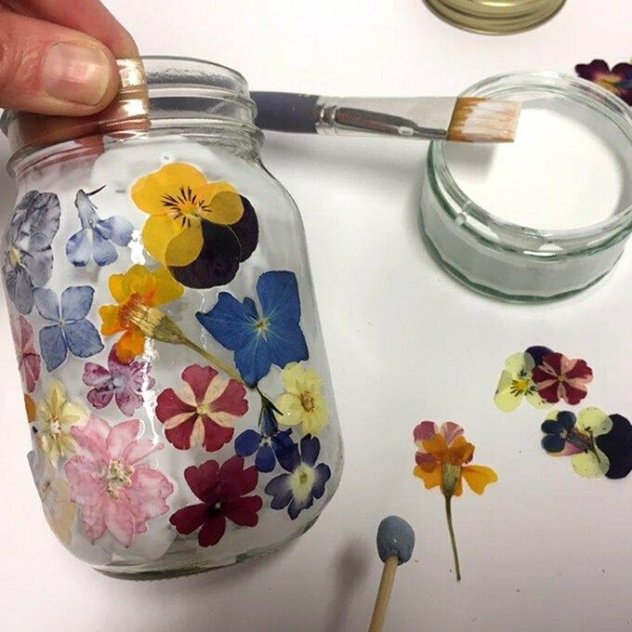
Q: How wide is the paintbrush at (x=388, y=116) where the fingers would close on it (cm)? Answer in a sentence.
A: Edge to edge, the paintbrush at (x=388, y=116) spans 1.4 centimeters.
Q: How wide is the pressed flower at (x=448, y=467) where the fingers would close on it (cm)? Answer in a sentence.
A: Edge to edge, the pressed flower at (x=448, y=467) spans 2.6 centimeters.
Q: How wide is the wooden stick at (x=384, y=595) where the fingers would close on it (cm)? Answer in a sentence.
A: Edge to edge, the wooden stick at (x=384, y=595) spans 0.4 centimeters.
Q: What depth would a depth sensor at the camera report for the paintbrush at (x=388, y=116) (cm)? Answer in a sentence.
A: The distance between the lens and the paintbrush at (x=388, y=116) is 42.6 centimeters.
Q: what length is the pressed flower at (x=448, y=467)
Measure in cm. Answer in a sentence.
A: In real life, the pressed flower at (x=448, y=467) is about 5.5 centimeters long.
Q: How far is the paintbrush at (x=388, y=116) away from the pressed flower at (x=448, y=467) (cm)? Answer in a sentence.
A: The direct distance between the paintbrush at (x=388, y=116) and the pressed flower at (x=448, y=467) works out to 12.9 centimeters.
